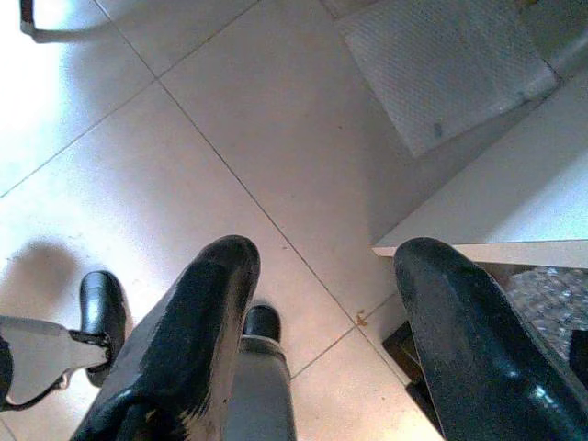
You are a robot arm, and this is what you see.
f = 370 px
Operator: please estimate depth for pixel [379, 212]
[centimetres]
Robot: 66.4 centimetres
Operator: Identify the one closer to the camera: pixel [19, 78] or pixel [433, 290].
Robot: pixel [433, 290]
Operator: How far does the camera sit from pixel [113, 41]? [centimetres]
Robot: 66.8 centimetres
